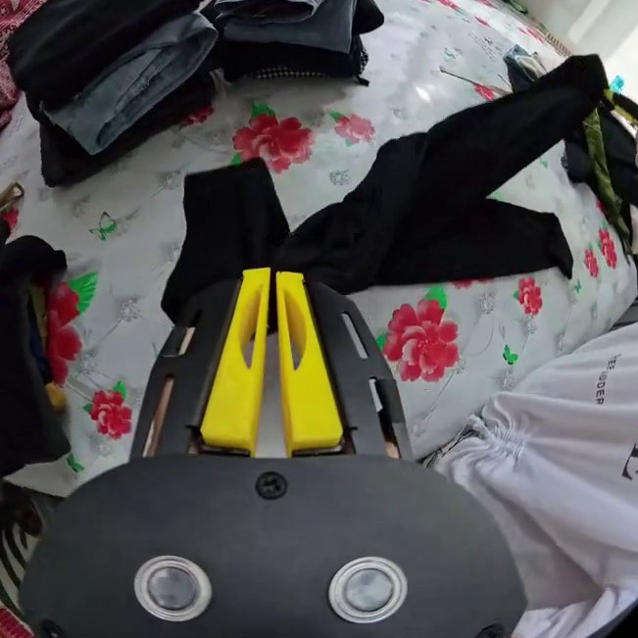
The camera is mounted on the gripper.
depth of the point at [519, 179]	54.5 cm
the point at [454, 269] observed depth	48.0 cm
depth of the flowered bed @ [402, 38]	55.7 cm
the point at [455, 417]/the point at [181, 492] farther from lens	the point at [455, 417]
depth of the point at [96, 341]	38.3 cm
